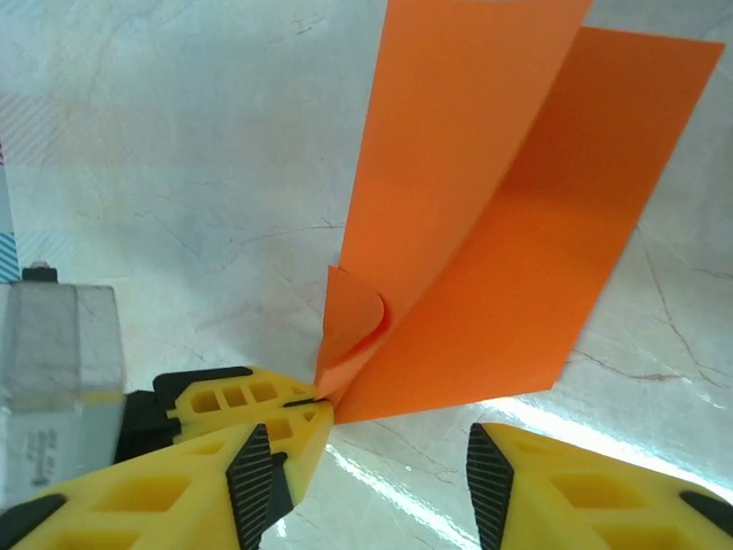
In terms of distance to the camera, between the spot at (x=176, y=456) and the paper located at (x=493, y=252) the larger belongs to the paper located at (x=493, y=252).
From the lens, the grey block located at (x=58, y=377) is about 3.9in away.
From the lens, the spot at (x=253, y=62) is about 8.1in away.
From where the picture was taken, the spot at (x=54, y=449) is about 4.3in away.
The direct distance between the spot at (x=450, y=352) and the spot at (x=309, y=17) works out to 5.6in.
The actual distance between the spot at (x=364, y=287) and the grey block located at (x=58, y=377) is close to 4.4in.
